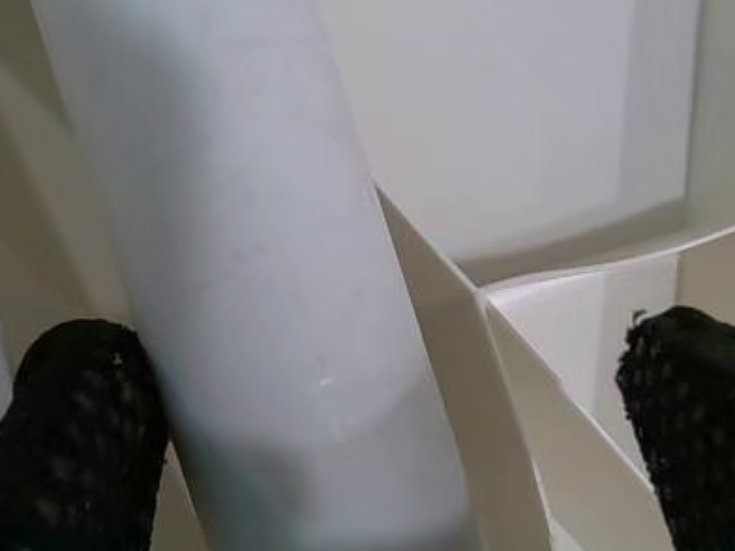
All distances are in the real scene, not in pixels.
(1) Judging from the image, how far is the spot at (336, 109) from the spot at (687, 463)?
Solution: 0.057 m
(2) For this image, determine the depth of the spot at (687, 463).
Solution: 0.083 m
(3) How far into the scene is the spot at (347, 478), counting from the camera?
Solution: 0.083 m
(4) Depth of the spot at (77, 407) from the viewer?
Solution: 0.072 m
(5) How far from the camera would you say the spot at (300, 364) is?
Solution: 0.082 m
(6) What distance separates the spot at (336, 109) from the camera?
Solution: 0.091 m
